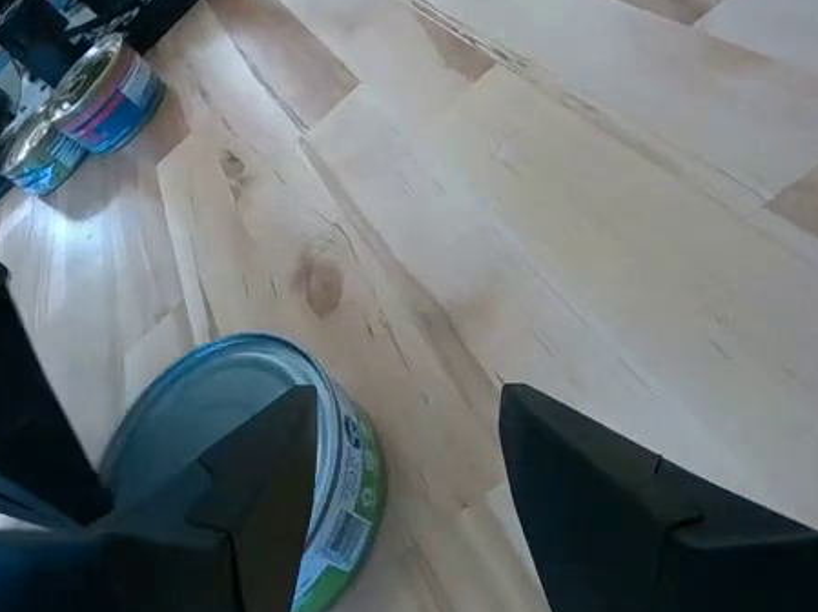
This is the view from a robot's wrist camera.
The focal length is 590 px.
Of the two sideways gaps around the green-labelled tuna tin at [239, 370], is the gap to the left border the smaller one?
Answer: Yes.
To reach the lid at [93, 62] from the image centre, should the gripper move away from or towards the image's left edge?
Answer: Towards.
